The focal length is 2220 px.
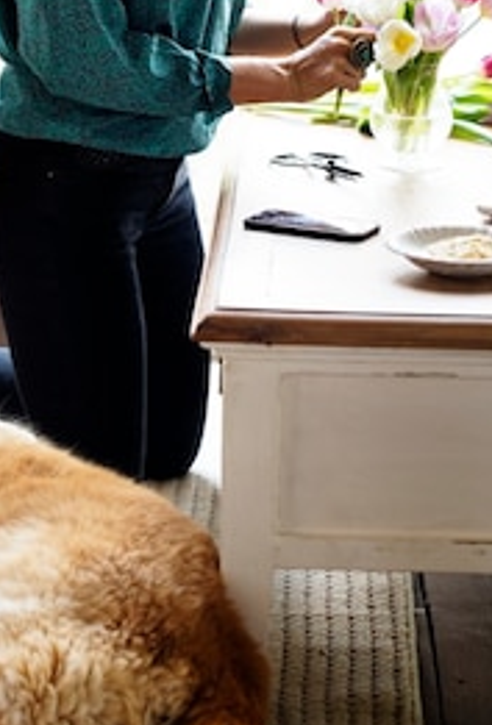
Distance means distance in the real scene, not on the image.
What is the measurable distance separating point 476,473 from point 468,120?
940 millimetres

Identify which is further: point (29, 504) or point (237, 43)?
point (237, 43)

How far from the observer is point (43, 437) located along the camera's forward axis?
294 centimetres

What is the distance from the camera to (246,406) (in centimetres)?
236

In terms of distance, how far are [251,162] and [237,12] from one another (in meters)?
0.26

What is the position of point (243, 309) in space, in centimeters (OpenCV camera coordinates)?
(0, -5, 232)

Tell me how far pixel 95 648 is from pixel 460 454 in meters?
0.43

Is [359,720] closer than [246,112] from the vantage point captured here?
Yes

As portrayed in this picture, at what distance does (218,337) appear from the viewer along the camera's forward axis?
2.30 meters

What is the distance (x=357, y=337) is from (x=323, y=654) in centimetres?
61

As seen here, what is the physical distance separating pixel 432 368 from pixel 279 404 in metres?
0.16

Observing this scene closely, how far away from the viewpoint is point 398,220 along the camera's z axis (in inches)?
105

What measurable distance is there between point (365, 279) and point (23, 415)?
87 cm

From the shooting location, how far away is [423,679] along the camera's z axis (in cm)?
277

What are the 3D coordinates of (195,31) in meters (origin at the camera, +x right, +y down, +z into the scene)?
(-0.06, -0.43, 2.89)

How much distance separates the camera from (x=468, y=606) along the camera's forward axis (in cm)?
299

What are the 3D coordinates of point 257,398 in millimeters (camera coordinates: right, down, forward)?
(11, 38, 2351)

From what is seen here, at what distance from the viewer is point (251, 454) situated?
7.79ft

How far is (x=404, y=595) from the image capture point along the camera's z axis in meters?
2.97

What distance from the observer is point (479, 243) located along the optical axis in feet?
8.12
